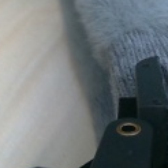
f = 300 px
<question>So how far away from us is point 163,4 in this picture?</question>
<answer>It's roughly 164 millimeters from the lens.</answer>
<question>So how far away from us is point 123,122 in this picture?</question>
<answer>It's roughly 75 millimeters from the lens.</answer>
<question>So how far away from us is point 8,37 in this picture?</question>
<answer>It's roughly 244 millimeters from the lens.</answer>
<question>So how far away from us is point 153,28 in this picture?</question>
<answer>It's roughly 155 millimeters from the lens.</answer>
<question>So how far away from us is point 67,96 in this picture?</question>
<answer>It's roughly 219 millimeters from the lens.</answer>
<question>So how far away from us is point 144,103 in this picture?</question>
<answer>It's roughly 80 millimeters from the lens.</answer>
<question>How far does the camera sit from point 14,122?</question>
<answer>The depth is 211 millimeters.</answer>
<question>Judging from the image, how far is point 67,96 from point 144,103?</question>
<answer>About 141 millimeters, straight-line.</answer>
